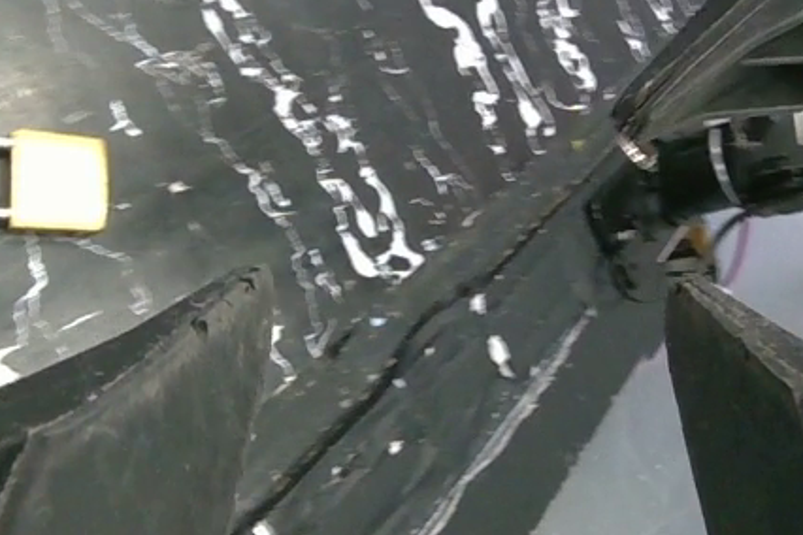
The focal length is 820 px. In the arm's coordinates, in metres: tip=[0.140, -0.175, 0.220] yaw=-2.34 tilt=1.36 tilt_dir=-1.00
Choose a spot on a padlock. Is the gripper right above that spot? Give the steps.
Padlock: pixel (55, 159)
Where the gripper would land: (32, 387)
Gap right in the picture: about -0.012 m (as if seen from straight overhead; perspective puts the point's pixel right of the landing spot)
Gap up in the picture: about 0.079 m
Picture right, in the arm's axes = (cos(yaw), sin(yaw)) = (cos(-2.34), sin(-2.34)) = (-0.696, -0.718)
Picture up, in the arm's axes = (-sin(yaw), cos(yaw)) = (0.718, -0.696)
Move = gap right * picture right + gap up * picture up = -0.012 * (-0.696, -0.718) + 0.079 * (0.718, -0.696) = (0.065, -0.046) m
Goal = tip + move = (0.140, -0.175) + (0.065, -0.046) = (0.205, -0.221) m
Distance to move = sqrt(0.065^2 + (-0.046)^2) = 0.080 m
Lined up (within 0.02 m)? 0.080 >= 0.02, so no
